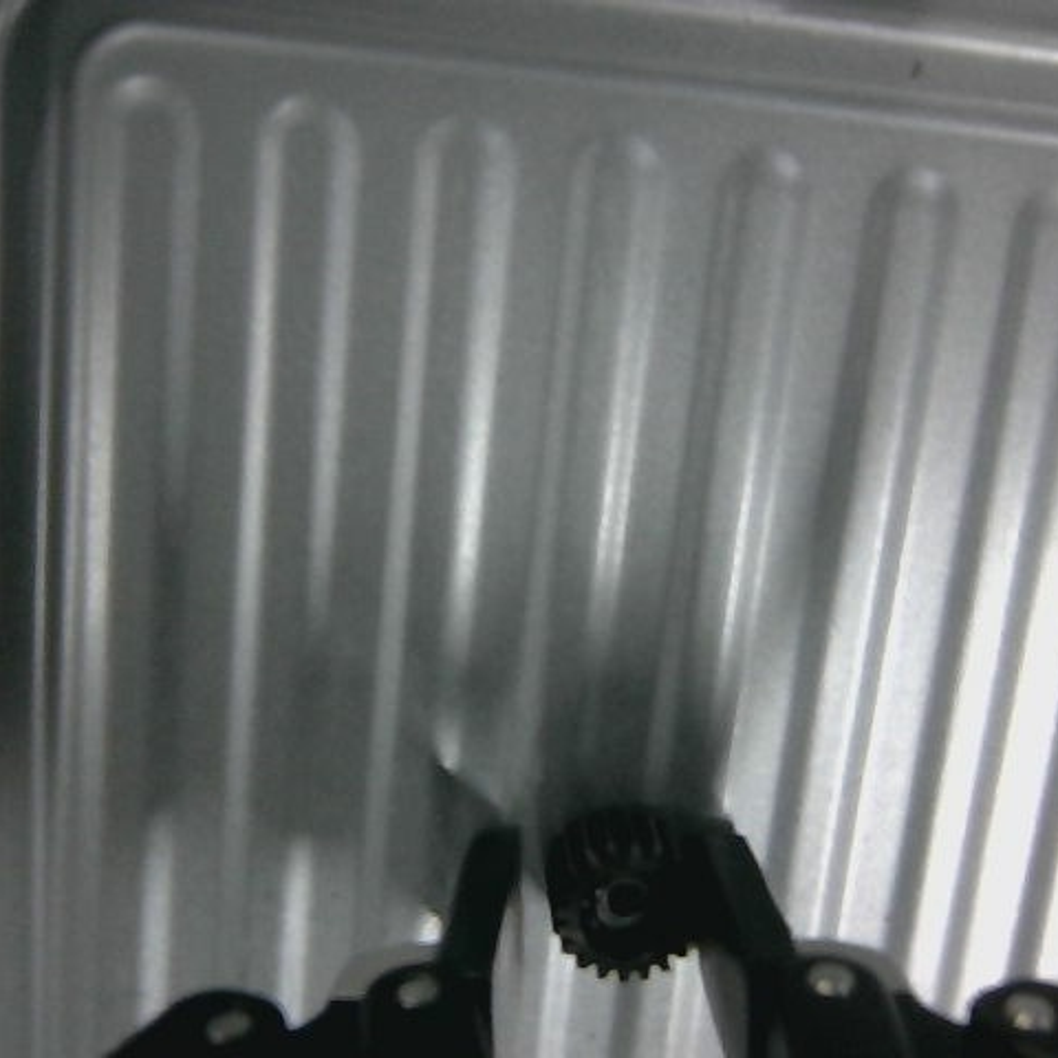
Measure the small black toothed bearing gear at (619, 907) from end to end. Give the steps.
Real span ≈ 2.3 cm
Edge pixels: (605, 809), (630, 974)
Apparent span = √((630 - 605)² + (974 - 809)²) = 167 px
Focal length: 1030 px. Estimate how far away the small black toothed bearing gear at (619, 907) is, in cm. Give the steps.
Depth = focal length × real span / apparent span = 1030 × 2.3 / 167 = 14.2 cm
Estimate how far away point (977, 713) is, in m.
0.152
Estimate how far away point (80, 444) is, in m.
0.139
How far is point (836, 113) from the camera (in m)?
0.136
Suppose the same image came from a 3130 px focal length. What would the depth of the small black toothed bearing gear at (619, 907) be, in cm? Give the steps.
Depth = focal length × real span / apparent span = 3130 × 2.3 / 167 = 43.1 cm
